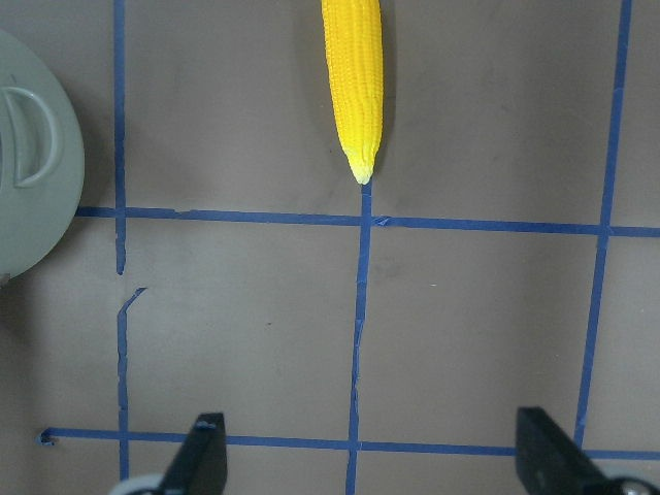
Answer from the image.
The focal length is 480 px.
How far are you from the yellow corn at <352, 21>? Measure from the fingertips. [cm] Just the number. 35.2
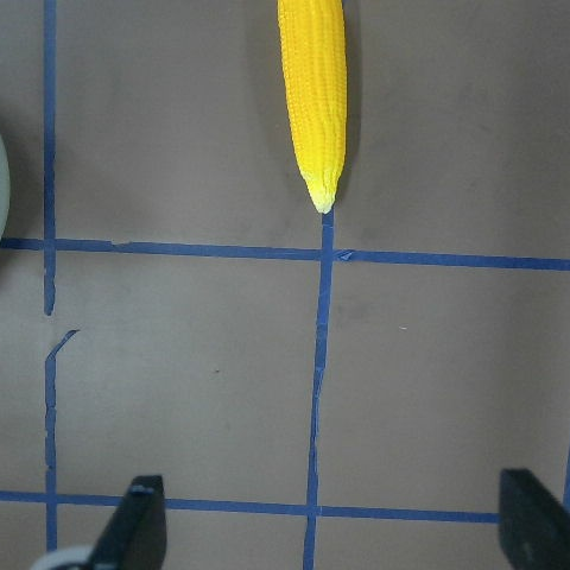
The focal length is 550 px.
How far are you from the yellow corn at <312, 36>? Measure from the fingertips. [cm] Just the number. 35.7
